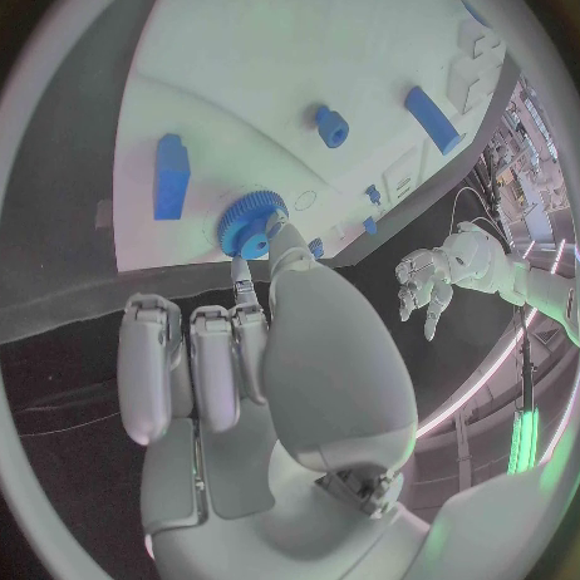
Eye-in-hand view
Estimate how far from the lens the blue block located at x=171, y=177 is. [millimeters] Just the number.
44
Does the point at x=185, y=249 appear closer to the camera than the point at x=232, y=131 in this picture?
No.
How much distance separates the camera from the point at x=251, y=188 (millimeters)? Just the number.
106
